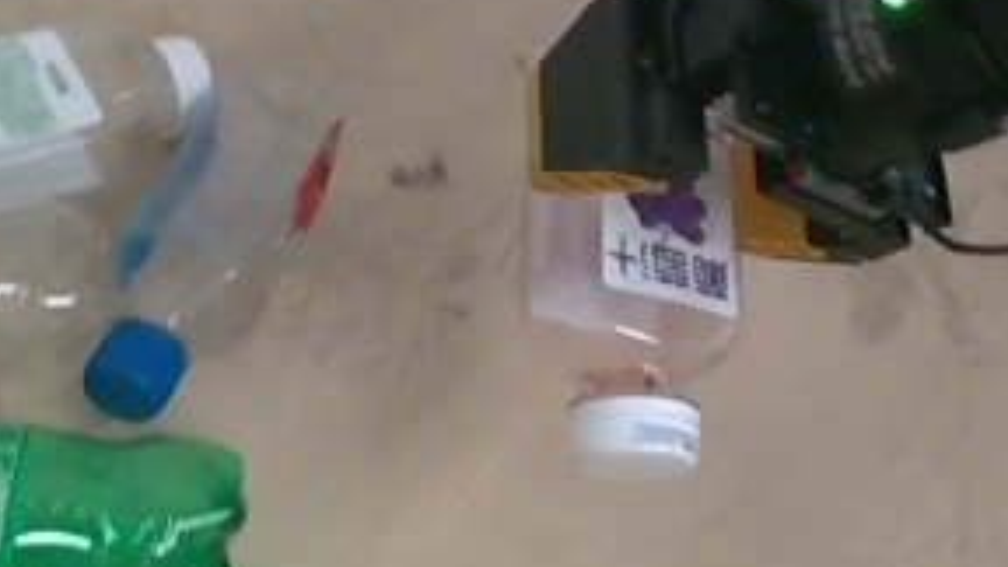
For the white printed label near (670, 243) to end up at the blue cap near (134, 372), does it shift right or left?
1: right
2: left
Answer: 2
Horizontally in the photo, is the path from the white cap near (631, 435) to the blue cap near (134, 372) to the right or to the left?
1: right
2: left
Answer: 2
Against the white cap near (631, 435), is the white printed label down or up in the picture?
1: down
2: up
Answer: 2
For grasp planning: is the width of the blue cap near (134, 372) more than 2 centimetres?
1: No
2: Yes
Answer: 2
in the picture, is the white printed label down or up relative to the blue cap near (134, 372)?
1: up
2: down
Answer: 1
